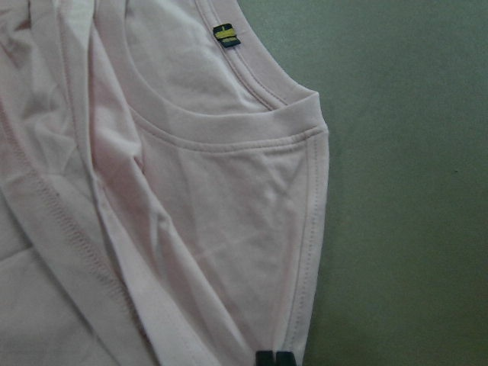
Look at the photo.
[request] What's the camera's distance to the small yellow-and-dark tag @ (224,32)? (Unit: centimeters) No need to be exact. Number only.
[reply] 21
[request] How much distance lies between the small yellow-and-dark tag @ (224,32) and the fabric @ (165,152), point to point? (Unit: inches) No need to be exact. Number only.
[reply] 3
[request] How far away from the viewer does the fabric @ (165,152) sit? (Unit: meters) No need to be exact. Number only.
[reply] 0.19
